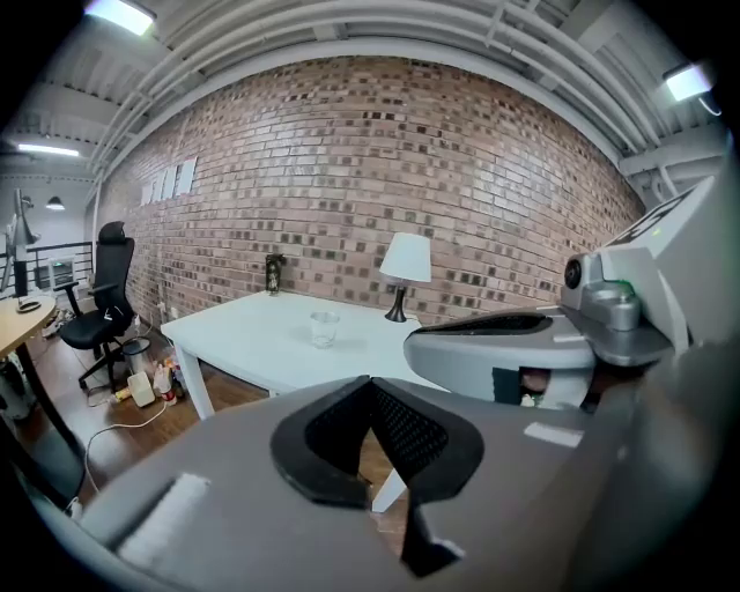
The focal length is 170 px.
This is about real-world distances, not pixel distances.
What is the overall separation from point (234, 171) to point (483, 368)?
55.93 inches

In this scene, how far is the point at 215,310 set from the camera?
51.8 centimetres

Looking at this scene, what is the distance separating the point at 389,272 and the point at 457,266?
1.317ft

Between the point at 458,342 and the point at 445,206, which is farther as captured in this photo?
the point at 445,206

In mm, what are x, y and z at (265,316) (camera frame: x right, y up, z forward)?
(-375, -80, 574)

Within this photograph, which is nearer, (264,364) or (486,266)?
(264,364)

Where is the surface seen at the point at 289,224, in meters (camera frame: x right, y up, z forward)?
(-0.423, 0.369, 0.847)

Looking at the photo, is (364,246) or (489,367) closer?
(489,367)

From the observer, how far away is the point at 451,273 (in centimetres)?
82.5

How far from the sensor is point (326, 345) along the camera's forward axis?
44.3 cm

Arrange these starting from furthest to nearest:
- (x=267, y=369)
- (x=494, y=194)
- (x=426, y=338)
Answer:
(x=494, y=194)
(x=267, y=369)
(x=426, y=338)

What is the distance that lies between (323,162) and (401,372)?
100.7cm

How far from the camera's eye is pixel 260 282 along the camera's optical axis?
92.4 cm

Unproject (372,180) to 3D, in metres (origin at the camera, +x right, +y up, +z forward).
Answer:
(0.019, 0.559, 0.771)

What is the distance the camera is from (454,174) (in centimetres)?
72.8

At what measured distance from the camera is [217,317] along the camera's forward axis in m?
0.478

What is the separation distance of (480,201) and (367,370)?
93.9cm

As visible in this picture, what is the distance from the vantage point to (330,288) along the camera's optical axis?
2.929 ft

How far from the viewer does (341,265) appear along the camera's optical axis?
865mm

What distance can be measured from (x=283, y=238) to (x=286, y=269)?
6.71 inches

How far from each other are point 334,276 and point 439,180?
0.723 meters

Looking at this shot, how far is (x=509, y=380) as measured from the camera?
2.10 inches

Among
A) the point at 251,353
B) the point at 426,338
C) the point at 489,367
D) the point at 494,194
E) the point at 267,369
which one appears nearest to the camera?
the point at 489,367
